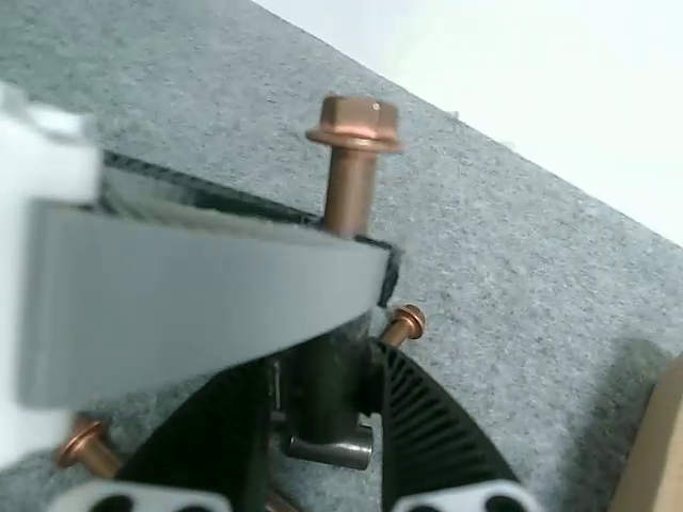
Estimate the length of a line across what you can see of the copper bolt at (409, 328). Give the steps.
True size ≈ 1.7 cm
Edges: (392, 320), (420, 334)
Size in pixels = √((420 - 392)² + (334 - 320)²) = 31 px
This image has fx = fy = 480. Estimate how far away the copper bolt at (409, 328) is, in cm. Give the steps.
Distance from the camera = focal length · true size / size in pixels = 480 · 1.7 / 31 = 26.3 cm
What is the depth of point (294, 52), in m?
0.508
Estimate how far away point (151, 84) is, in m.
0.389
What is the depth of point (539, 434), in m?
0.238
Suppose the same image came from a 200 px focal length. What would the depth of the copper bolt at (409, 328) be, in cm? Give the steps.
Distance from the camera = focal length · true size / size in pixels = 200 · 1.7 / 31 = 11.0 cm
